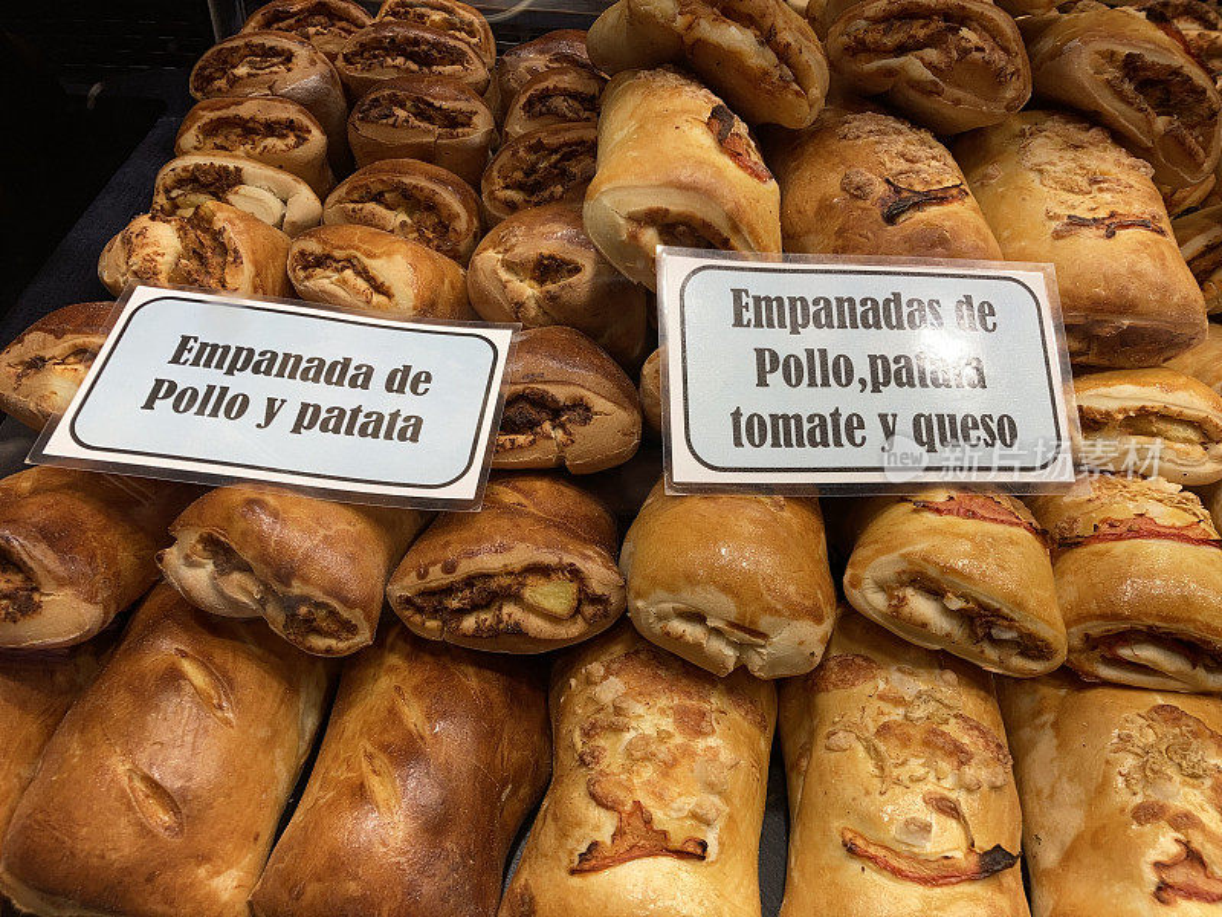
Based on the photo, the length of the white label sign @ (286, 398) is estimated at 125mm.
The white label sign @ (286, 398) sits 335mm from the camera.
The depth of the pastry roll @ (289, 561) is 312mm.
